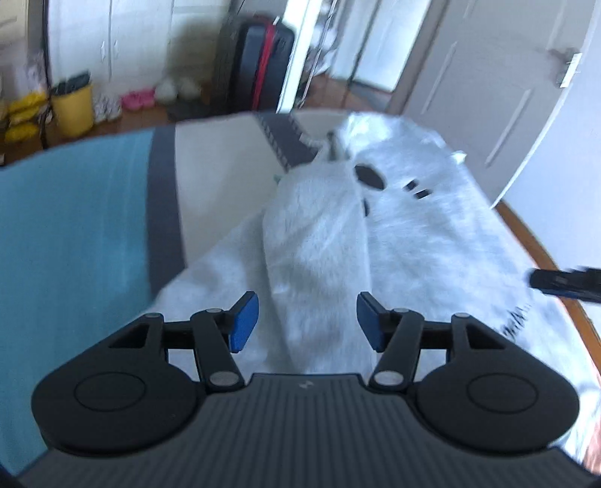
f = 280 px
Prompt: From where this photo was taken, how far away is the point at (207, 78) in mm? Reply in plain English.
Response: From where the picture was taken, the point at (207, 78) is about 1429 mm away.

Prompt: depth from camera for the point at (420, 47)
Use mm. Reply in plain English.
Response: Along the camera's viewing axis, the point at (420, 47) is 1300 mm out.

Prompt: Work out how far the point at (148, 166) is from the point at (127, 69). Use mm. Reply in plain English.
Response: The actual distance between the point at (148, 166) and the point at (127, 69) is close to 1333 mm.

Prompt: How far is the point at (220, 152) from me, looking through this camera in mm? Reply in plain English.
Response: The depth of the point at (220, 152) is 359 mm.

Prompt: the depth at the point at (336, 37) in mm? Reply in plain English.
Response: The z-distance from the camera to the point at (336, 37) is 1900 mm.

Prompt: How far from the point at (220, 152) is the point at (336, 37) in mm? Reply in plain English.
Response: The point at (336, 37) and the point at (220, 152) are 2255 mm apart.

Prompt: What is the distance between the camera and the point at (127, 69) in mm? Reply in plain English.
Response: The estimated depth of the point at (127, 69) from the camera is 1054 mm.

